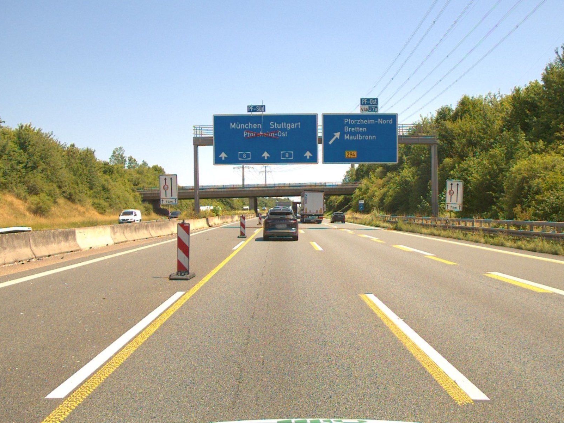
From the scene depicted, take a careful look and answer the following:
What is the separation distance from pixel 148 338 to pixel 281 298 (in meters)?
3.62

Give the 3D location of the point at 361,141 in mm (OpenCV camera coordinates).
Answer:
(7098, -5977, 50520)

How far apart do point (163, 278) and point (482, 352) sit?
8434 millimetres

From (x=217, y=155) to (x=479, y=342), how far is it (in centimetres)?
4475

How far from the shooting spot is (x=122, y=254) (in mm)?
19779

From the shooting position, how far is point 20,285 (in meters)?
11.5

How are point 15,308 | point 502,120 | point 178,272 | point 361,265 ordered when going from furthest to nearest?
point 502,120 → point 361,265 → point 178,272 → point 15,308

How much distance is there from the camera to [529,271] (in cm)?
1519

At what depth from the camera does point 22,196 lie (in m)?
74.3

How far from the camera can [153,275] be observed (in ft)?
42.5

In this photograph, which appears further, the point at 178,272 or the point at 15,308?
the point at 178,272

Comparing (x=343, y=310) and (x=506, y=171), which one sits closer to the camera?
(x=343, y=310)

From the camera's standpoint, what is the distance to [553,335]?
23.6 ft

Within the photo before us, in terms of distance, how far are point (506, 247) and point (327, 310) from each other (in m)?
19.8

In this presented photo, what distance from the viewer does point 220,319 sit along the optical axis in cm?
804

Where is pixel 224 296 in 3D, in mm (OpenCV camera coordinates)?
(-1028, 1443, 10119)

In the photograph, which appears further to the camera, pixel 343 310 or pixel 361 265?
pixel 361 265

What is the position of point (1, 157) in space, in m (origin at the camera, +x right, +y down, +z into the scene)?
(-36.41, -6.76, 74.60)

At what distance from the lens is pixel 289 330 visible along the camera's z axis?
723 cm

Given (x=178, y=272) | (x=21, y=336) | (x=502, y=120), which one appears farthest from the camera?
(x=502, y=120)

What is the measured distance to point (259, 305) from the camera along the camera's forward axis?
366 inches

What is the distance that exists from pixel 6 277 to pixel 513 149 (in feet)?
127

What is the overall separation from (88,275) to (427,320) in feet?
27.8
